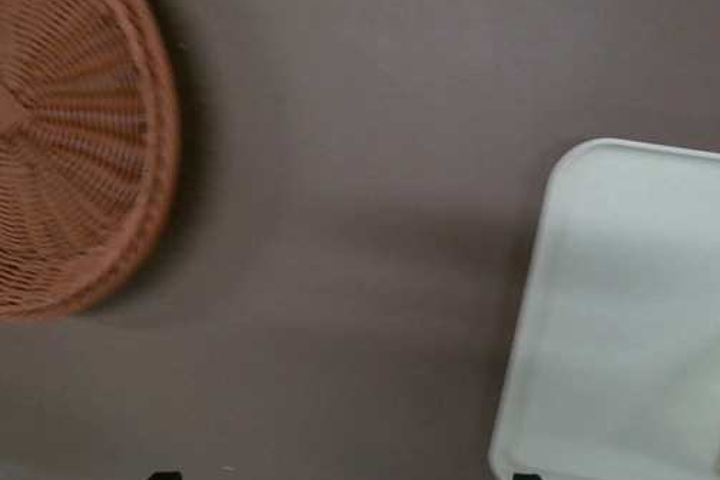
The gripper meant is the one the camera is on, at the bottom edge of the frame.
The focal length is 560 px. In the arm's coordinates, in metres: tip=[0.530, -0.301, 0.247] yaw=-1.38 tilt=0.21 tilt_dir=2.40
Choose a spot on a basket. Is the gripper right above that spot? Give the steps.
Basket: at (56, 113)
Going straight down, the gripper lands at: (432, 276)
Gap right in the image ≈ -0.262 m
Gap up in the image ≈ 0.115 m
Image right, in the arm's axes = (cos(yaw), sin(yaw)) = (cos(-1.38), sin(-1.38)) = (0.190, -0.982)
Image up, in the arm's axes = (-sin(yaw), cos(yaw)) = (0.982, 0.190)
Move = gap right × image right + gap up × image up = -0.262 × (0.190, -0.982) + 0.115 × (0.982, 0.190) = (0.063, 0.279) m
Goal = tip + move = (0.530, -0.301) + (0.063, 0.279) = (0.593, -0.022) m
Length of the move = √(0.063² + 0.279²) = 0.286 m
Lined up (within 0.02 m)? 0.286 ≥ 0.02, so no
